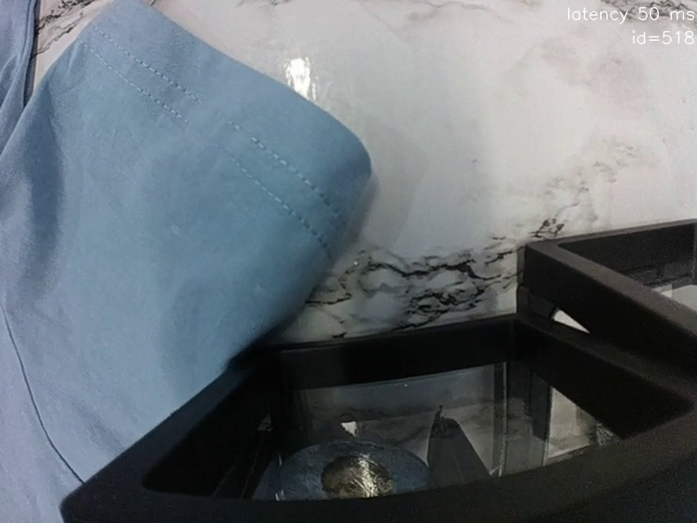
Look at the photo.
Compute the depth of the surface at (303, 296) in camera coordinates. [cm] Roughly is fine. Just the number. 9
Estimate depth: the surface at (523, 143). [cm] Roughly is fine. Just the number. 9
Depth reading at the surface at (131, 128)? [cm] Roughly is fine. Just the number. 9
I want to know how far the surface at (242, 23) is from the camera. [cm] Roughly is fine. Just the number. 9
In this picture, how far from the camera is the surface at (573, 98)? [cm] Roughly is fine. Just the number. 9
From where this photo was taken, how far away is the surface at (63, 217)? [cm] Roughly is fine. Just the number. 10
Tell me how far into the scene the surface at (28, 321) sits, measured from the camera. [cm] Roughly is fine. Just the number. 10
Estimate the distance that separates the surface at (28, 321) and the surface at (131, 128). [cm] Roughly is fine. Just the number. 8
